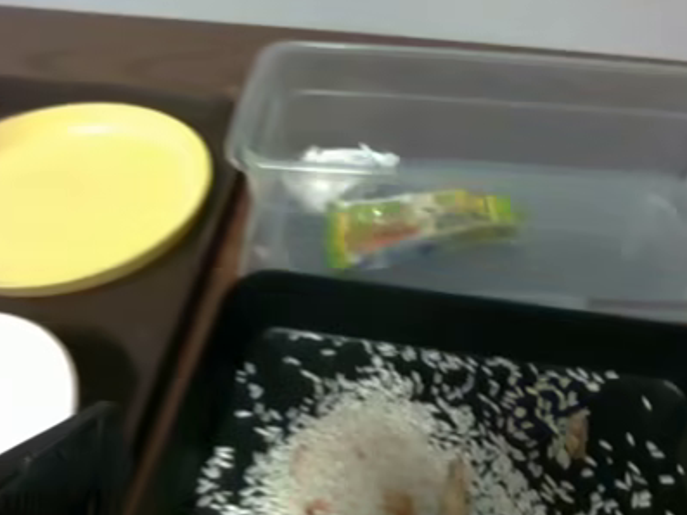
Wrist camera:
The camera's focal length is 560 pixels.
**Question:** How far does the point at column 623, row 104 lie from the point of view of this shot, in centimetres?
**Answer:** 36.3

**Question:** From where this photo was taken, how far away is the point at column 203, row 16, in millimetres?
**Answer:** 597

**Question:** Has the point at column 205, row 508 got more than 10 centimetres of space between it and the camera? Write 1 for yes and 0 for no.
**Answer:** 1

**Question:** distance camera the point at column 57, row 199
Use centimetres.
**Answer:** 39.9

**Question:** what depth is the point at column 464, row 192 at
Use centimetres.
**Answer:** 32.7

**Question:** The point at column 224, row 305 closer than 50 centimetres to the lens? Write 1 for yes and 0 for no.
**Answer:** 1

